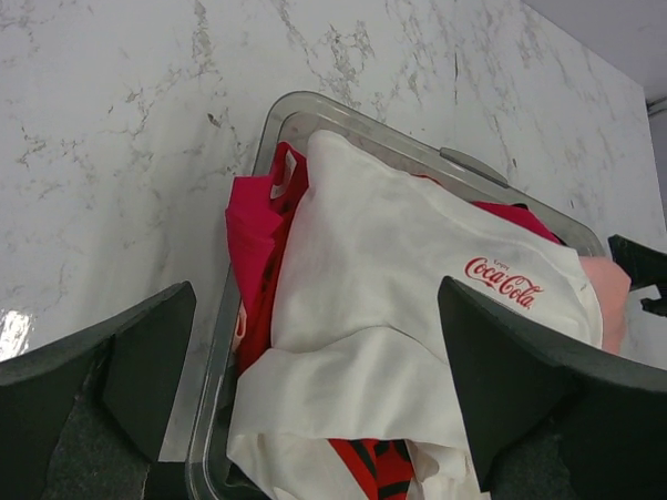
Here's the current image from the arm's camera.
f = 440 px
the white t-shirt at x=401, y=268 from gripper fingertips: 0.15 m.
the bin at x=291, y=105 lateral offset from jaws: 0.02 m to the left.
the bin at x=291, y=105 z distance from camera: 0.33 m.
